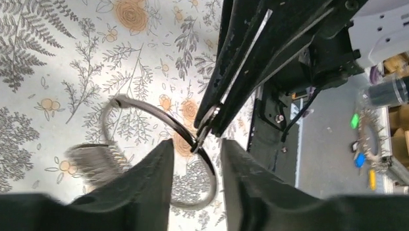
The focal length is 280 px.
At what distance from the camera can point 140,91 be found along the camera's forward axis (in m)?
0.335

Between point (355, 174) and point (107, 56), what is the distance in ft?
1.969

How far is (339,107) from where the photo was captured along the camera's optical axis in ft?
2.212

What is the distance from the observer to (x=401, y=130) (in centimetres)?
279.7

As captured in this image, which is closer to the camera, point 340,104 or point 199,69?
point 199,69

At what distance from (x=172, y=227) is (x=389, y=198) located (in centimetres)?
31.7

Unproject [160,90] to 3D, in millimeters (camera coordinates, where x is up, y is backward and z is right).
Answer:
(31, -353, -55)

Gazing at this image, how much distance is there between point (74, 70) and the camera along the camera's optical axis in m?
0.288

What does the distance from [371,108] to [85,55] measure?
30.63 inches

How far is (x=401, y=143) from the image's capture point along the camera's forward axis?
2675 mm

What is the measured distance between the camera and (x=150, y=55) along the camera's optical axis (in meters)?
0.355

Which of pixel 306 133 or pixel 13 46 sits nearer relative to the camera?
pixel 13 46

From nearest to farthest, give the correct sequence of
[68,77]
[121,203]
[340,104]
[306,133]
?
[121,203] → [68,77] → [306,133] → [340,104]

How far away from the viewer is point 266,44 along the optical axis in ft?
0.333

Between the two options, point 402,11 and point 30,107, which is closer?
point 30,107

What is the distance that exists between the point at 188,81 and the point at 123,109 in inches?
4.23

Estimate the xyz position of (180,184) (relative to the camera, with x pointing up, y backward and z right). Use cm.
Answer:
(-8.2, -34.2, -2.9)

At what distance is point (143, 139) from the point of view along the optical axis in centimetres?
32.2

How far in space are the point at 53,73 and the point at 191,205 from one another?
0.207 metres

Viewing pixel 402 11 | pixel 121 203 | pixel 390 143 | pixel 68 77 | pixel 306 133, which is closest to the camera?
pixel 121 203

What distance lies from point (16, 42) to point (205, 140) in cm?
23.9

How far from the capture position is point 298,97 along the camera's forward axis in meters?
0.560

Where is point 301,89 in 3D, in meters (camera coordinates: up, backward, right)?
(0.046, -0.493, 0.169)
